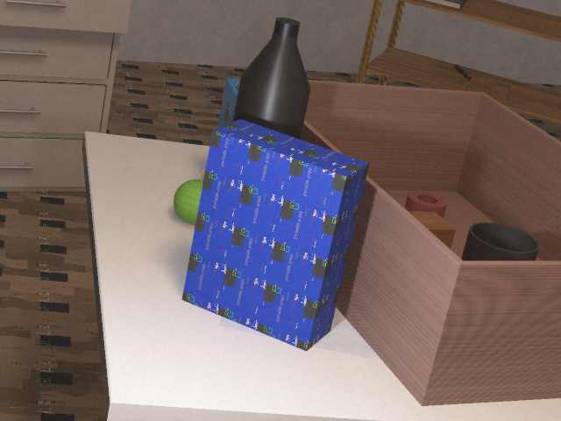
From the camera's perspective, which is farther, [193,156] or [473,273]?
[193,156]

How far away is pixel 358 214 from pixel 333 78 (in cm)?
353.7

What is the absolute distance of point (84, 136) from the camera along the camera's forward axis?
73.69 inches

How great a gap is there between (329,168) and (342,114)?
52.4 cm

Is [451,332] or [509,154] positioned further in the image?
[509,154]

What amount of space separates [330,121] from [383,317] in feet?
1.65

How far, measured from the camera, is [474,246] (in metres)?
1.49

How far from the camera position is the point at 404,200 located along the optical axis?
1869 millimetres

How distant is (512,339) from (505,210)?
0.55m

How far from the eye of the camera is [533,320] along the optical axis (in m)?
1.31

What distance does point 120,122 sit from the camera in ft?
12.87

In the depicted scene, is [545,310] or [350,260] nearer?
[545,310]

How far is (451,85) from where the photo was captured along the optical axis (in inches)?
114.77

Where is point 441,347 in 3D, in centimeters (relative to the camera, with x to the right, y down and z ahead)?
(16.9, 14.4, 127.3)

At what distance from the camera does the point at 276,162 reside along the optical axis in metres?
1.31

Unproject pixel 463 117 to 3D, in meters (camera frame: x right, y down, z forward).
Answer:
(0.286, -0.145, 1.897)

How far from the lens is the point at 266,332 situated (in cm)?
137.7
